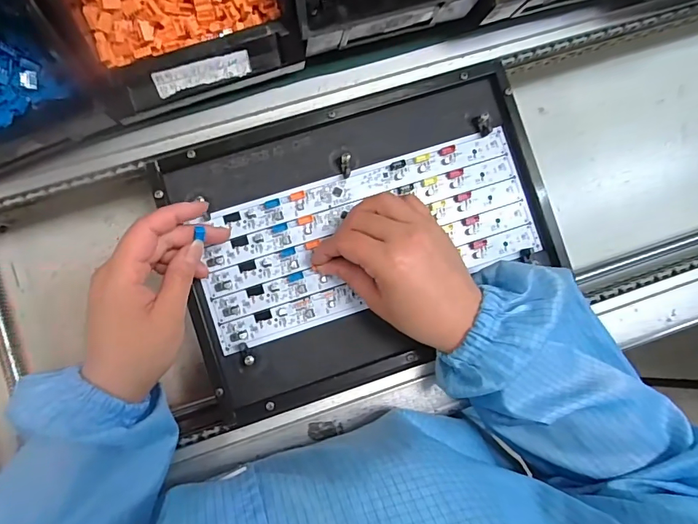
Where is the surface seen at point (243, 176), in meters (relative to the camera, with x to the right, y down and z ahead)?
(-0.092, -0.074, 0.377)

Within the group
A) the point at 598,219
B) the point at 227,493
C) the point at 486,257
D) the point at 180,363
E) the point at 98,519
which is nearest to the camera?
the point at 227,493

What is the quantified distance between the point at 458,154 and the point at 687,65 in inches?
13.98

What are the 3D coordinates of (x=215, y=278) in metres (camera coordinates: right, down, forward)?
(-0.115, 0.014, 0.371)

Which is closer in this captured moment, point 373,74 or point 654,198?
point 373,74

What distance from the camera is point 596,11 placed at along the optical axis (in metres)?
0.414

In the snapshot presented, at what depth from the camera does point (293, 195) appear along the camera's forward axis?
0.380m

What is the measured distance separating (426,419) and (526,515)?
0.125 m

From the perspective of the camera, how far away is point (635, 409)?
33.8 cm

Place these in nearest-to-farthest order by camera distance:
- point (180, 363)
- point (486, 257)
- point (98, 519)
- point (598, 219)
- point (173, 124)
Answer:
point (98, 519)
point (173, 124)
point (486, 257)
point (180, 363)
point (598, 219)

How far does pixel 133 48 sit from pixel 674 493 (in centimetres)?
49.3

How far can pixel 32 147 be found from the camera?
1.026ft

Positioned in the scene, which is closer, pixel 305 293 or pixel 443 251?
pixel 443 251

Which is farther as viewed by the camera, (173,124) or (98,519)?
(173,124)

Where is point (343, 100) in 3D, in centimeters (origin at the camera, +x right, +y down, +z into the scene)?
(-0.5, -14.1, 38.6)

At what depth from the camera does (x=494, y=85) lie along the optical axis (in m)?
0.407

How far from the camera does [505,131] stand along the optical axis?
1.353 ft

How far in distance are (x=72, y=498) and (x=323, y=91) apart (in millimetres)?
361

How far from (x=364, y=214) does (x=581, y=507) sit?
23.0 centimetres

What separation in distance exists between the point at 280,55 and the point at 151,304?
0.211 meters

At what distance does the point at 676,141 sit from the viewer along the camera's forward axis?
547 millimetres

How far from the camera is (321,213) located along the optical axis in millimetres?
387

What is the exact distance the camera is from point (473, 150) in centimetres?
40.8
